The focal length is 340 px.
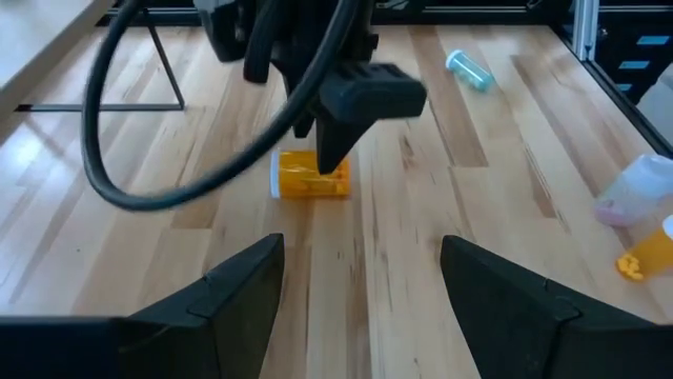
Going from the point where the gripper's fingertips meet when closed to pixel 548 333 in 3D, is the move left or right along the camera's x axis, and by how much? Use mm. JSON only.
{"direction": "right", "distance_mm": 29}

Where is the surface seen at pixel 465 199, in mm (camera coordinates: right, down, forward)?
(119, 7, 321)

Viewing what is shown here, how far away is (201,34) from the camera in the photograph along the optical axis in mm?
523

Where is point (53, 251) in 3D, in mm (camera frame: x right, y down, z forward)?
(-242, 50, 286)

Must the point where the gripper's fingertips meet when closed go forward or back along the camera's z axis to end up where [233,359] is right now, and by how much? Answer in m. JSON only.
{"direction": "back", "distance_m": 0.044}

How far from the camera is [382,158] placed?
1.162 feet

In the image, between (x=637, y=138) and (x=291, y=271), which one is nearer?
(x=291, y=271)

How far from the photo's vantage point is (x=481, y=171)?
1.127 ft

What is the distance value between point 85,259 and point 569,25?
69.4 cm

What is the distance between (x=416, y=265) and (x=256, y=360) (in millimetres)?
216

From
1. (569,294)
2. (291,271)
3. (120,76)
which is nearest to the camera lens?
(569,294)

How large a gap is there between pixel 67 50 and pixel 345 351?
279 mm

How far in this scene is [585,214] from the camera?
310 millimetres

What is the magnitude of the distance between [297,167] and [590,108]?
364 millimetres

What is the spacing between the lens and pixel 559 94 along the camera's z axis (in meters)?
0.42

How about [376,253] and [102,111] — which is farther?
[102,111]

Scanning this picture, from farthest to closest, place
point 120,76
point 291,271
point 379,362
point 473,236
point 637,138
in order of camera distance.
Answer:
point 120,76 → point 637,138 → point 473,236 → point 291,271 → point 379,362

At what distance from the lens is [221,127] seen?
1.262 ft

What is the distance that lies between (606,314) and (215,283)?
75 millimetres

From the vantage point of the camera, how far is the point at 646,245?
25.4 cm

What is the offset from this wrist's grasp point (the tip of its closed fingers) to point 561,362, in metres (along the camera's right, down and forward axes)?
(0.029, 0.011, -0.050)

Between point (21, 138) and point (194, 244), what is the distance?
0.26m

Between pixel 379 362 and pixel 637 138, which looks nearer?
pixel 379 362

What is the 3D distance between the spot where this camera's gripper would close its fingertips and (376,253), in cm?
18.0

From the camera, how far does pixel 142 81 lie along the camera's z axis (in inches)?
17.44

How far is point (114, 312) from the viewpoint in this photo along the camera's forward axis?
0.25 m

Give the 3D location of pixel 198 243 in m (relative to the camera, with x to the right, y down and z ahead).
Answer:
(-0.120, 0.044, 0.290)
